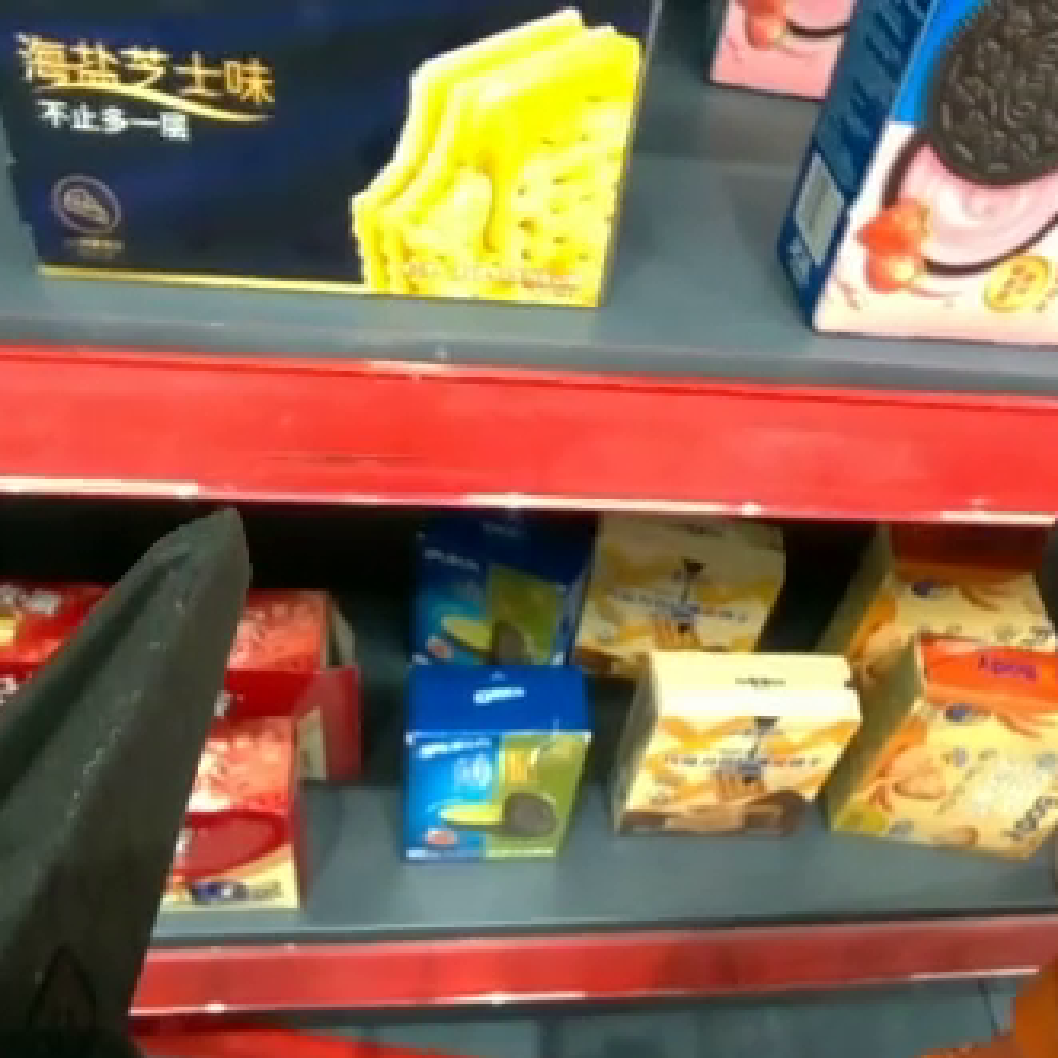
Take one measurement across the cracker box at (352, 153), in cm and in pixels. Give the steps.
Actual size ≈ 14.6 cm
Edges: (11, 153), (628, 153)
Size in pixels = 628 - 11 = 617 px
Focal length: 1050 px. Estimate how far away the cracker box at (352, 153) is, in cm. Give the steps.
Distance = focal length * actual size / size in pixels = 1050 * 14.6 / 617 = 24.8 cm
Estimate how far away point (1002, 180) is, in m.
0.27
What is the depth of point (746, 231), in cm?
33.3
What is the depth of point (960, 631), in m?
0.60
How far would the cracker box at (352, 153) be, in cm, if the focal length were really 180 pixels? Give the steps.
Distance = focal length * actual size / size in pixels = 180 * 14.6 / 617 = 4.3 cm
